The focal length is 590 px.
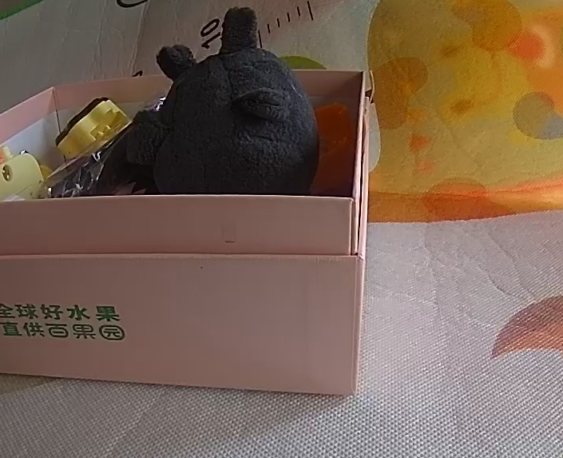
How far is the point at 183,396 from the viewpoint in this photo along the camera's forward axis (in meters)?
0.19

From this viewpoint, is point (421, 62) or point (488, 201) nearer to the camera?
point (488, 201)

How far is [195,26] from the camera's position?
538 millimetres

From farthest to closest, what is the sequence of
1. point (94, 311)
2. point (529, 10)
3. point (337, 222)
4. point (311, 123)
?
1. point (529, 10)
2. point (311, 123)
3. point (94, 311)
4. point (337, 222)

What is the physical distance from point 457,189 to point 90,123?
21.1 centimetres

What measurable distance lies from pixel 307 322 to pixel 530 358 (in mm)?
88

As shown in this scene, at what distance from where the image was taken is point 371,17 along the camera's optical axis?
42.6 centimetres

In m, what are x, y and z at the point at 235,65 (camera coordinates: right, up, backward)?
(-0.020, 0.069, -0.244)

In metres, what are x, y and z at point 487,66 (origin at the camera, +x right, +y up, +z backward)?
(0.135, 0.115, -0.376)

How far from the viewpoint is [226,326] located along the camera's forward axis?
0.18 meters

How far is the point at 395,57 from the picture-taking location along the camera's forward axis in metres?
0.41

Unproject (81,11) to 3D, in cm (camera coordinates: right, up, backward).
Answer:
(-24.7, 28.0, -68.1)

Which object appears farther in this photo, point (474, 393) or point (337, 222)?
point (474, 393)

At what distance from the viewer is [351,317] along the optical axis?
170mm

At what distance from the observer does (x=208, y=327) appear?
179 millimetres

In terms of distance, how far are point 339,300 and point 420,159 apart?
0.22 metres

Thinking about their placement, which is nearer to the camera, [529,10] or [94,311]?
[94,311]

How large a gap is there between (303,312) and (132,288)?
0.173 ft

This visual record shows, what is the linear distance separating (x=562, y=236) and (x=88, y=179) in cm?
22.8

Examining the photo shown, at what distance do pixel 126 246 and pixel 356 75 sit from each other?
7.52 inches

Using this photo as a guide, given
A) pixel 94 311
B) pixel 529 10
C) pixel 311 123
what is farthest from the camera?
pixel 529 10

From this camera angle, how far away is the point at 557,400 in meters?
0.18

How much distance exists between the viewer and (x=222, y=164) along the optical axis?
0.22 m
